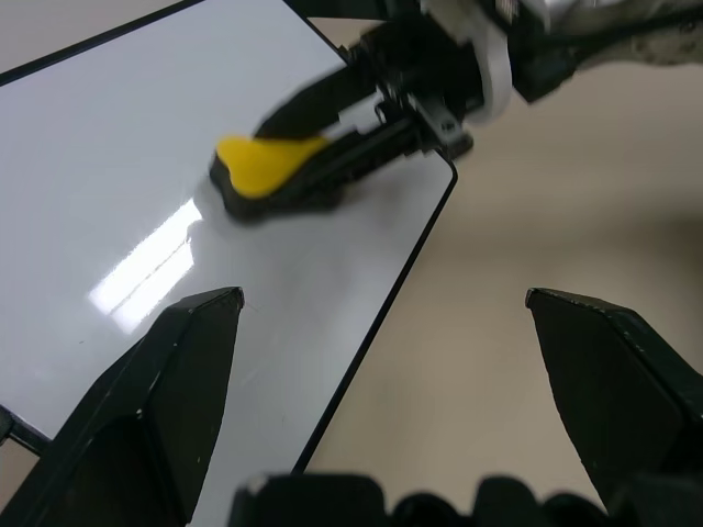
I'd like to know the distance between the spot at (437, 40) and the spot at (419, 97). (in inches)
About 1.0 in.

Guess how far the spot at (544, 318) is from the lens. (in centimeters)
About 9.9 cm.

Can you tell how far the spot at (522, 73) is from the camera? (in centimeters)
About 20.0 cm.

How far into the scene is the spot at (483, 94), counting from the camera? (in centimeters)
About 19.8 cm.

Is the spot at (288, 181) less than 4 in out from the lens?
No.

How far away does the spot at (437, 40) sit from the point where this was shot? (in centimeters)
About 18.7 cm.

